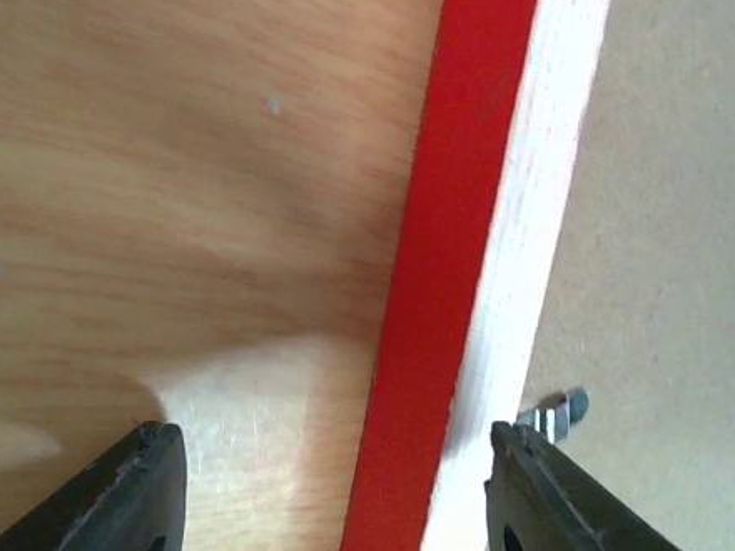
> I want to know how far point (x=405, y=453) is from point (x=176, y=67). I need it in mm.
74 mm
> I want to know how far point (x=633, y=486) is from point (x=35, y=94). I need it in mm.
172 mm
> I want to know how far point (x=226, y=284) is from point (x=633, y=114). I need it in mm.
93 mm
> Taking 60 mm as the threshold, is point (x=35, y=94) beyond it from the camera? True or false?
True
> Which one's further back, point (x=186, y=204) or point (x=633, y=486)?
Point (x=633, y=486)
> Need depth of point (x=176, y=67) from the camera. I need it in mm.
83 mm
